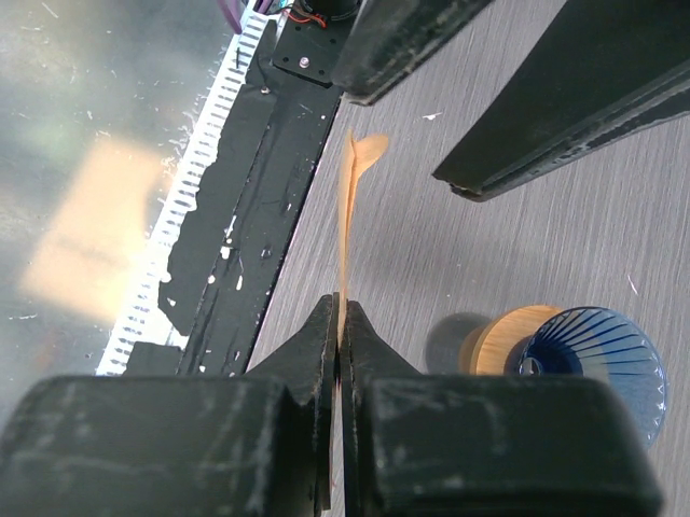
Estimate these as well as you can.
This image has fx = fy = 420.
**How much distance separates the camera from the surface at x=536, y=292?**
About 17.8 inches from the camera.

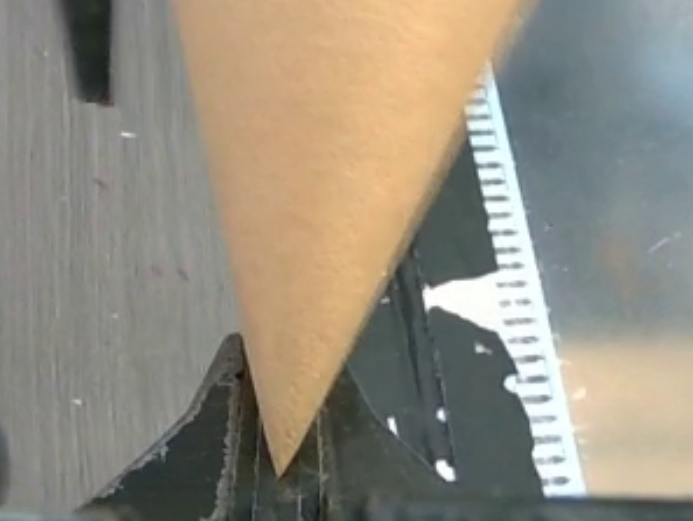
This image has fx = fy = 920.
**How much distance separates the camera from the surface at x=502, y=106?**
About 22.5 inches from the camera.

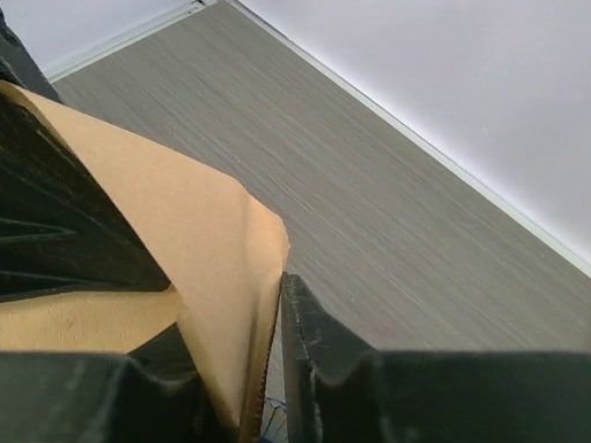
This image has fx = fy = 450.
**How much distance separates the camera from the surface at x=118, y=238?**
About 4.6 inches from the camera.

